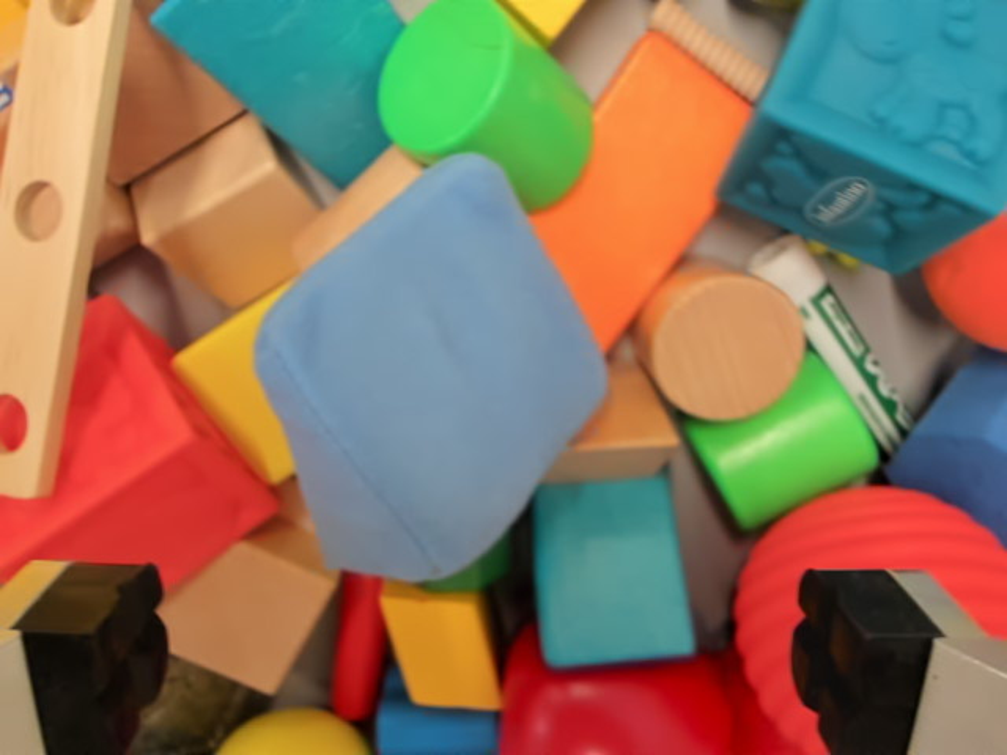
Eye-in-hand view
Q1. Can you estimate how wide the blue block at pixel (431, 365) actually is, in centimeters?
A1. 7.5 centimeters.

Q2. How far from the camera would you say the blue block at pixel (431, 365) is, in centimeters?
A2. 17.0 centimeters.

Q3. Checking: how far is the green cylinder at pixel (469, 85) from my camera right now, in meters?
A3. 0.195 meters.

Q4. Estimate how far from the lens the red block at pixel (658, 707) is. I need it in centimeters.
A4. 23.1 centimeters.

